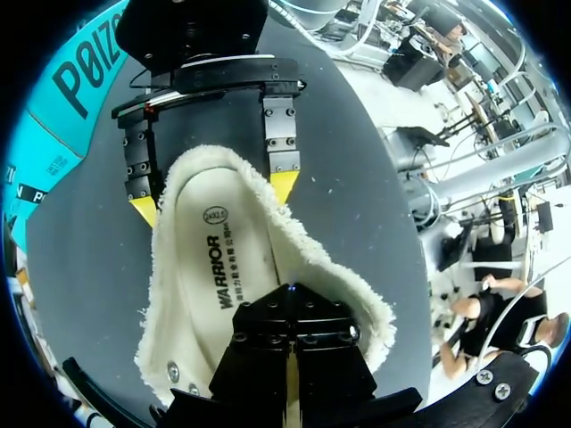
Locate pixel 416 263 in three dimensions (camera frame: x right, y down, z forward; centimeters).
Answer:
(14.0, 4.8, 17.9)

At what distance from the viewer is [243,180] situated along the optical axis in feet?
0.38

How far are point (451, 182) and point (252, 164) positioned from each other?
94.9 centimetres

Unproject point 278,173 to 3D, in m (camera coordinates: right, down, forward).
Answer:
(-0.009, -0.030, 0.115)

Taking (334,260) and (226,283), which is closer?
(226,283)

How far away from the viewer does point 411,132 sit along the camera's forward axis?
27.35 inches

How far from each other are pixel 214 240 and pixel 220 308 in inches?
1.87

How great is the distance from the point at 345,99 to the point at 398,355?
323mm

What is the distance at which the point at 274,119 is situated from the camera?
0.11m

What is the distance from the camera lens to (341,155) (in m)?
0.18

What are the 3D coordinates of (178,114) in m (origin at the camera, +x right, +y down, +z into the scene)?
(-0.121, -0.112, 0.147)

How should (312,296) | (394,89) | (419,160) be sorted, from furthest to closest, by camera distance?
(394,89) → (419,160) → (312,296)

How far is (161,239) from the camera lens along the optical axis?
0.288ft

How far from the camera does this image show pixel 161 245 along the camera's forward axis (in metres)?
0.09

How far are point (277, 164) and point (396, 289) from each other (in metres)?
0.17

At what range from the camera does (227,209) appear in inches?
4.65

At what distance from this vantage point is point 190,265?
0.11 m

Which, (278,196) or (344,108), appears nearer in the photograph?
(278,196)

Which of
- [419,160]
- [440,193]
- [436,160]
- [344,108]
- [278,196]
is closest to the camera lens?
[278,196]

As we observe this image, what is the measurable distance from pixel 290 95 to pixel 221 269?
0.12 meters

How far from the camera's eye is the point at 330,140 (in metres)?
0.18

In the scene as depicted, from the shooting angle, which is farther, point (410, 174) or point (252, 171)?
point (410, 174)
